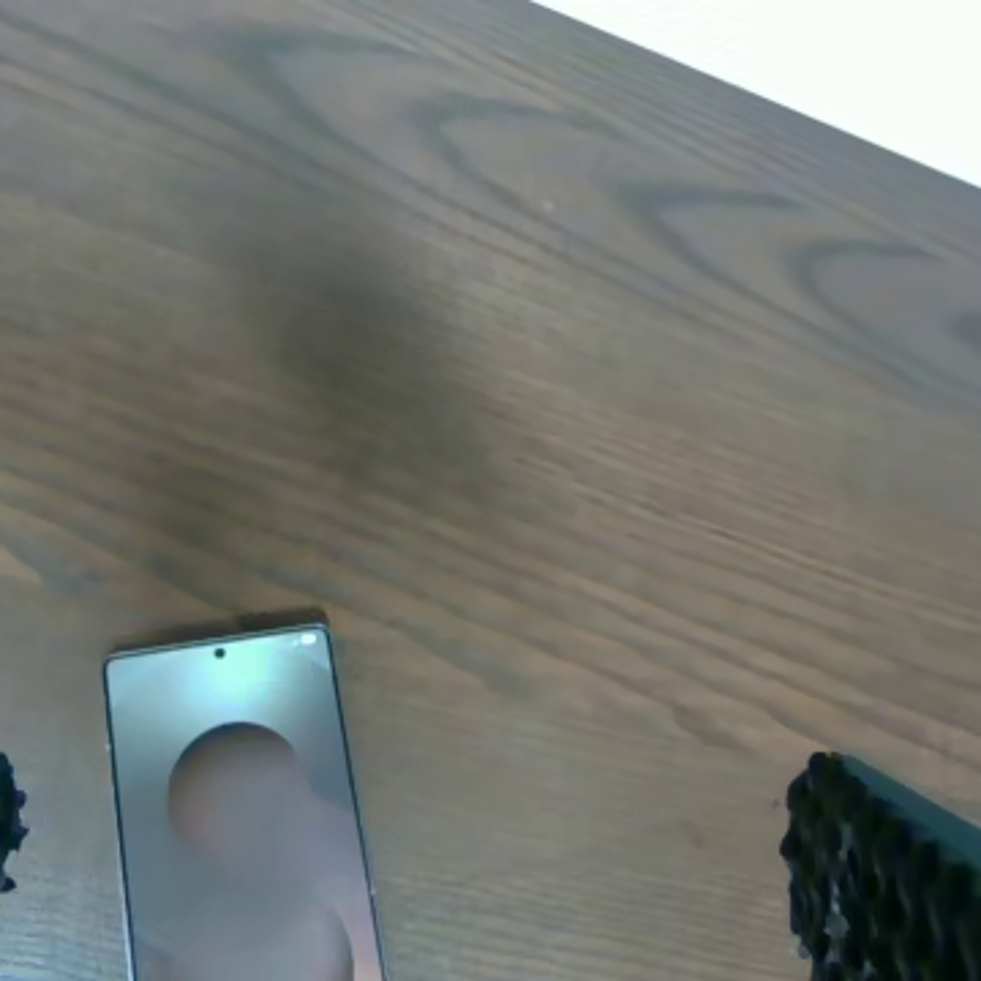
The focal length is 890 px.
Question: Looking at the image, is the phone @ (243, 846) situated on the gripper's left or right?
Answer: Left.

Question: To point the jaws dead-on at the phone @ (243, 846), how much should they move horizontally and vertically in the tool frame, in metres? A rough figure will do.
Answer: Left by 0.05 m; down by 0.15 m.

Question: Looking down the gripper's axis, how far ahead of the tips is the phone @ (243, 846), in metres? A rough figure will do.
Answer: 0.13 m.

